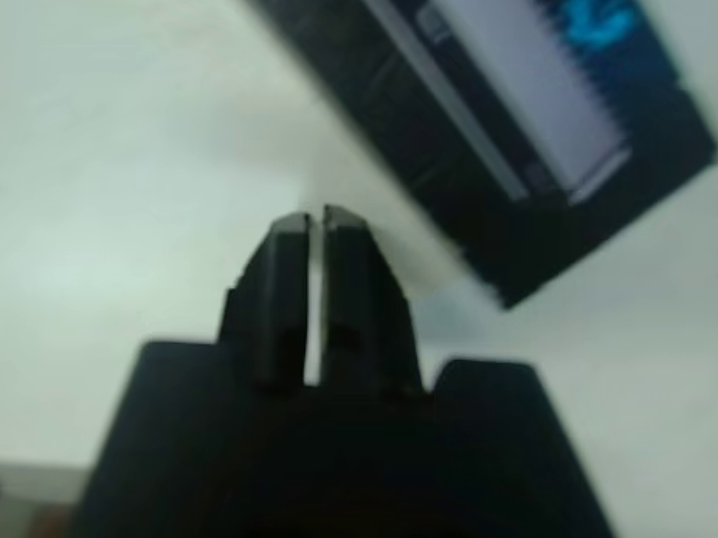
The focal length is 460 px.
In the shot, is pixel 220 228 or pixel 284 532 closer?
pixel 284 532

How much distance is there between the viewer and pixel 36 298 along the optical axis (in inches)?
4.27

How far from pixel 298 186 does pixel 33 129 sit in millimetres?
61

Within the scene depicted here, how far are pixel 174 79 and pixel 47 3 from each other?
0.029 metres

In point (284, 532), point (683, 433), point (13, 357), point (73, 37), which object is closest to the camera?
point (284, 532)

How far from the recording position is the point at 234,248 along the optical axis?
0.110m

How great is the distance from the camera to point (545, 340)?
0.129 m

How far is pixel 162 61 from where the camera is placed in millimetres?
95

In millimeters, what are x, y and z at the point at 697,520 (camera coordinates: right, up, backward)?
(110, -82, -160)

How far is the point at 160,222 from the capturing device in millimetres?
106

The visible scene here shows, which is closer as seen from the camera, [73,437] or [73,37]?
[73,37]

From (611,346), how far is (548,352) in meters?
0.017

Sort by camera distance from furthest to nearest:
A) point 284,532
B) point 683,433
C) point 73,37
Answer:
point 683,433 > point 73,37 > point 284,532

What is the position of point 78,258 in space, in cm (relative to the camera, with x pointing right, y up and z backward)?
(-6.9, 0.3, -10.6)

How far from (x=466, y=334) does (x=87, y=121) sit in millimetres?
106

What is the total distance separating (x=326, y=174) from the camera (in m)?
0.107

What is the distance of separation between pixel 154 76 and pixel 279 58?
2.8cm

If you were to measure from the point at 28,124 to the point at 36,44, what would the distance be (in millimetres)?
17

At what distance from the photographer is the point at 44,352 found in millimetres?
114

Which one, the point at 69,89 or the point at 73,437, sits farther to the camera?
the point at 73,437

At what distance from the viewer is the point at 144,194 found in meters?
0.103

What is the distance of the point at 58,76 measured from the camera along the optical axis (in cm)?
9.3

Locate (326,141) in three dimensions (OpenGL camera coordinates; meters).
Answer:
(-0.008, 0.029, -0.105)
